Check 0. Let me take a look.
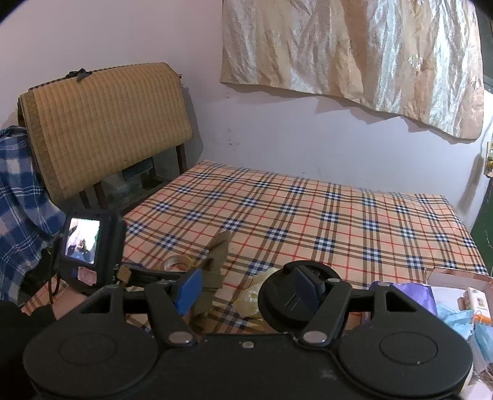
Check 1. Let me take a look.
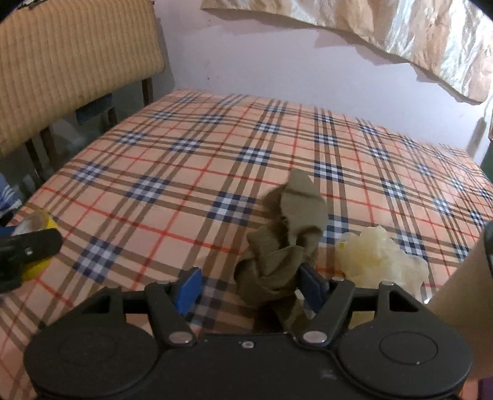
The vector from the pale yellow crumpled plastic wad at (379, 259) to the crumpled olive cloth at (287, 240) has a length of 2.7 in.
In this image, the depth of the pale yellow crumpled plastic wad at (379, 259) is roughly 5.6 in.
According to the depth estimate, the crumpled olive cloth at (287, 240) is 6.1 in from the camera.
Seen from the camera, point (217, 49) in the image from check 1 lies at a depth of 30.9 in.
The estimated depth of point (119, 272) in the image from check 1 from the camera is 6.4 in.
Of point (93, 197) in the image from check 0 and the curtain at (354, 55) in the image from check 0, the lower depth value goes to the curtain at (354, 55) in the image from check 0.
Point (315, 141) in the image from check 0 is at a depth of 39.8 in.
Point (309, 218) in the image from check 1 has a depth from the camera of 6.5 in.
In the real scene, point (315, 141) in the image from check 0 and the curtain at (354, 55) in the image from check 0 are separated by 18.0 in, point to point.
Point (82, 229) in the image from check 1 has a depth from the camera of 7.3 in.
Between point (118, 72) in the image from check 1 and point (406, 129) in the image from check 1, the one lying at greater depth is point (406, 129) in the image from check 1.
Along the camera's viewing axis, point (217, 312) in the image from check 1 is 5.9 in out.
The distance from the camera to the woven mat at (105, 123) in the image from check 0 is 28.0 in.
